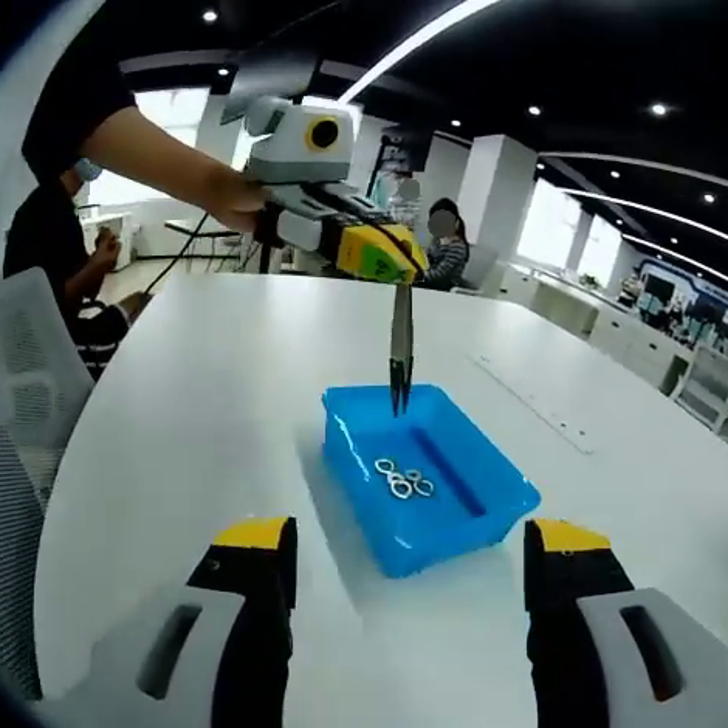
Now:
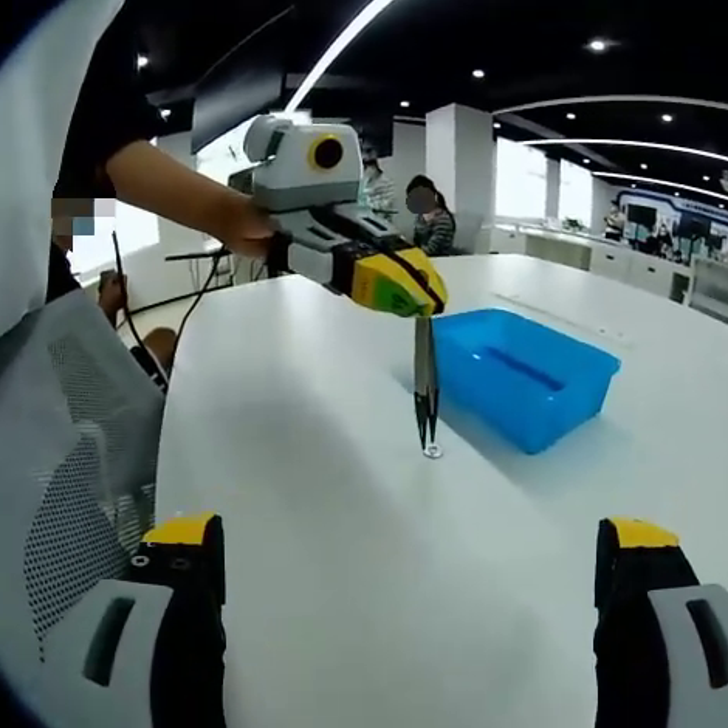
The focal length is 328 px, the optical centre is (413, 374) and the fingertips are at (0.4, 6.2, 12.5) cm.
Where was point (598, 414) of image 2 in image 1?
[498, 543]
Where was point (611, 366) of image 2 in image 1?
[529, 500]
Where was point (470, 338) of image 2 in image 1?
[384, 420]
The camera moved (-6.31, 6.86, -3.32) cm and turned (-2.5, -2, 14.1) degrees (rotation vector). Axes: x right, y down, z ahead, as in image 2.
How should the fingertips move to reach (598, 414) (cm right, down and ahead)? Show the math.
Match in image 1: (498, 543)
Lens distortion: too large to triangulate
Depth ≈ 26.9 cm
Right of the camera ≈ 17.3 cm
Down from the camera ≈ 3.7 cm
From the fingertips = (right, down, depth) - fingertips = (17.3, 3.7, 26.9) - (0.4, 6.2, 12.5) = (16.9, -2.5, 14.4) cm
Between the fingers? no
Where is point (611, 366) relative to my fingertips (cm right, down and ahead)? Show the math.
Match in image 1: (529, 500)
Lens distortion: too large to triangulate
Depth ≈ 24.6 cm
Right of the camera ≈ 17.1 cm
Down from the camera ≈ -0.7 cm
From the fingertips = (right, down, depth) - fingertips = (17.1, -0.7, 24.6) - (0.4, 6.2, 12.5) = (16.7, -6.9, 12.1) cm
Between the fingers? no
